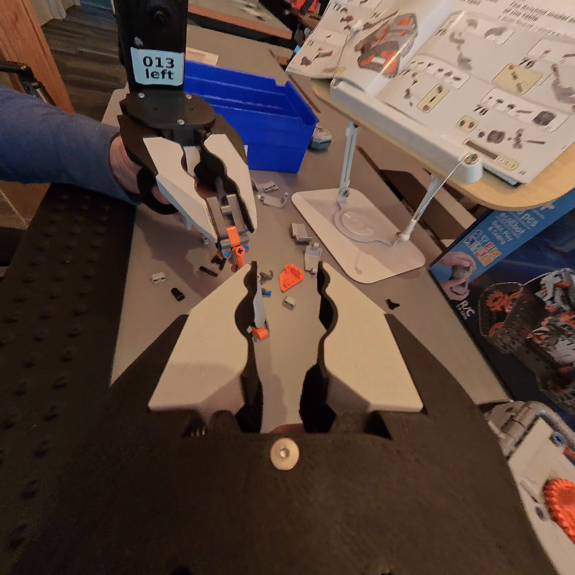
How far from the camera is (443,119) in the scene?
9.86 inches

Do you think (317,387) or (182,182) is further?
(317,387)

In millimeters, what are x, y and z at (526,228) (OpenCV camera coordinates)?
(273, -67, 276)

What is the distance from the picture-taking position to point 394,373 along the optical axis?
0.071m

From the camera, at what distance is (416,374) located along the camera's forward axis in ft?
0.232

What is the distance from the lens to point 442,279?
14.67 inches

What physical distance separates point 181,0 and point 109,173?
19.5 cm

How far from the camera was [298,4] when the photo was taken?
4.156m

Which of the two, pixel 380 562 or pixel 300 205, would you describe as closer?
pixel 380 562

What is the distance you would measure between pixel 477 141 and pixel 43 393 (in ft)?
1.428

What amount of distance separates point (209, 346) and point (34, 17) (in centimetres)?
85.8

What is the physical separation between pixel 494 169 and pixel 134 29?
0.318 m

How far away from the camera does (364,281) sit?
1.150ft

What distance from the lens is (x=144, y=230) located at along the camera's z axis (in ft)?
1.060

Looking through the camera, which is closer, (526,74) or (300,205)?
(526,74)

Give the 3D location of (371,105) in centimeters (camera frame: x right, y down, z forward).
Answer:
(9.5, -20.7, 27.5)

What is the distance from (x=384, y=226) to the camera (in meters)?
0.443

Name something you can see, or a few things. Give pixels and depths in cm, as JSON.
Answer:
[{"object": "orange wedge", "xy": [290, 277], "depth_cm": 32.7}, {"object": "blue bin", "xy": [258, 124], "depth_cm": 40.5}, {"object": "white stand", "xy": [358, 230], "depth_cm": 40.8}, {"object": "assembly", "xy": [232, 240], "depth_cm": 18.2}]
